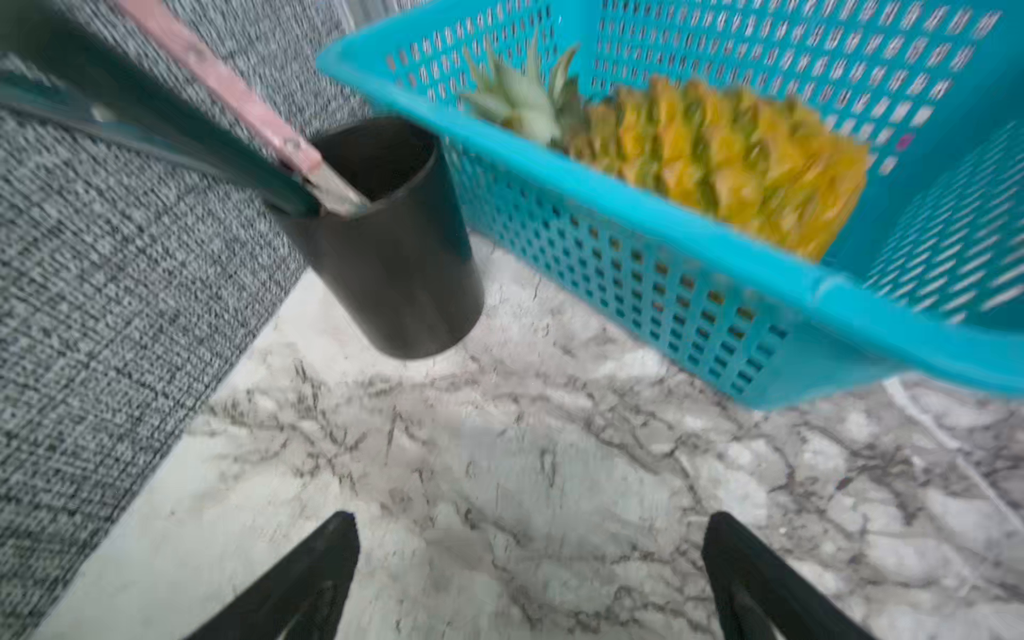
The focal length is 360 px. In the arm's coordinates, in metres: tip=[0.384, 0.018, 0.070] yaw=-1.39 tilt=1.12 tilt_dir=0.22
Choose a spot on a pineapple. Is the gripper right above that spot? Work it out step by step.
Pineapple: at (741, 156)
Spot straight below the gripper: (536, 558)
Error right in the image ≈ 0.086 m
Error up in the image ≈ 0.107 m
Image right, in the arm's axes = (cos(yaw), sin(yaw)) = (cos(-1.39), sin(-1.39)) = (0.180, -0.984)
Image up, in the arm's axes = (-sin(yaw), cos(yaw)) = (0.984, 0.180)
Move = error right × image right + error up × image up = 0.086 × (0.180, -0.984) + 0.107 × (0.984, 0.180) = (0.121, -0.065) m
Goal = tip + move = (0.384, 0.018) + (0.121, -0.065) = (0.505, -0.047) m
Distance to move = √(0.121² + (-0.065)²) = 0.137 m
Lined up (within 0.02 m)? 0.137 ≥ 0.02, so no
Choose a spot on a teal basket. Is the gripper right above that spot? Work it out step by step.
Teal basket: at (784, 329)
Spot straight below the gripper: (536, 558)
Error right in the image ≈ 0.088 m
Error up in the image ≈ 0.051 m
Image right, in the arm's axes = (cos(yaw), sin(yaw)) = (cos(-1.39), sin(-1.39)) = (0.180, -0.984)
Image up, in the arm's axes = (-sin(yaw), cos(yaw)) = (0.984, 0.180)
Move = error right × image right + error up × image up = 0.088 × (0.180, -0.984) + 0.051 × (0.984, 0.180) = (0.066, -0.077) m
Goal = tip + move = (0.384, 0.018) + (0.066, -0.077) = (0.450, -0.059) m
Distance to move = √(0.066² + (-0.077)²) = 0.101 m
Lined up (within 0.02 m)? 0.101 ≥ 0.02, so no
